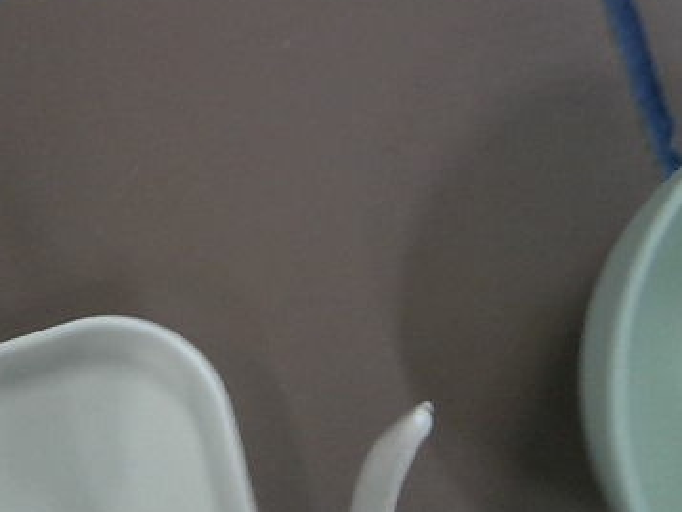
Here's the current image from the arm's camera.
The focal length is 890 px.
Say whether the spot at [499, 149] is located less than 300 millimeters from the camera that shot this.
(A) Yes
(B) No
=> A
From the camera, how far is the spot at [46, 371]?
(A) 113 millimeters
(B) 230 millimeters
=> B
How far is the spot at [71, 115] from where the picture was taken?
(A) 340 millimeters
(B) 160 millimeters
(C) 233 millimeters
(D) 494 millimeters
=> C
